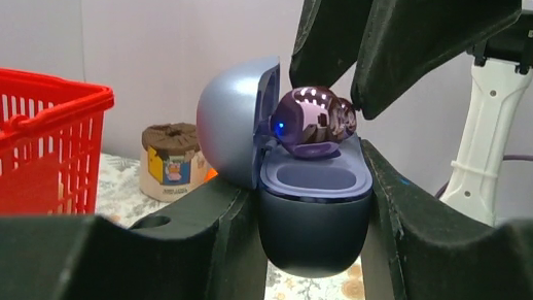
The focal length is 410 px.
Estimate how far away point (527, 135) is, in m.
0.73
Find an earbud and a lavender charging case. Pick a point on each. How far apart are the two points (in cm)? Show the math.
Earbud: pixel (312, 120), depth: about 10.4 cm
Lavender charging case: pixel (314, 202), depth: about 8.5 cm
Gap across the image: about 1.6 cm
Depth gap = 10.4 - 8.5 = 1.9 cm
Distance = sqrt(gap across the image^2 + depth gap^2) = sqrt(1.6^2 + 1.9^2) = 2.5 cm
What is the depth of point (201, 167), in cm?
74.2
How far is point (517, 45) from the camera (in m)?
0.44
